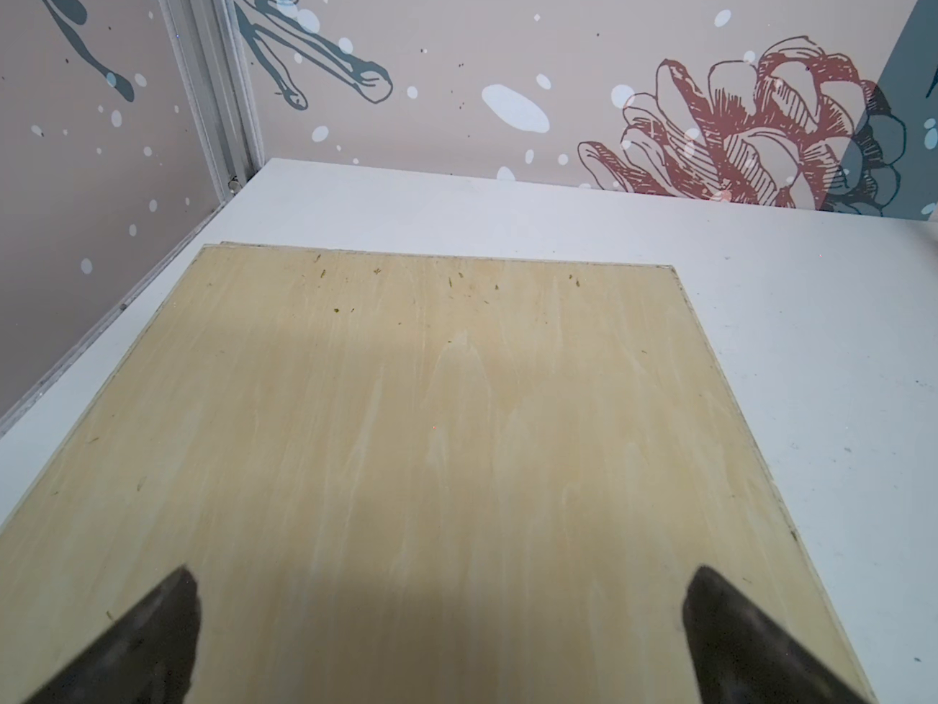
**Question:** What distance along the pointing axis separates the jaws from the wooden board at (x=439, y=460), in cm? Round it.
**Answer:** 10 cm

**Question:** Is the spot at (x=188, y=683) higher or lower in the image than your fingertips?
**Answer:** lower

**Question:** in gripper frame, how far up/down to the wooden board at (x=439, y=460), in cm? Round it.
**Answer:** down by 6 cm

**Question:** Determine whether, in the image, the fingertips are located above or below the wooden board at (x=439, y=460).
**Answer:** below

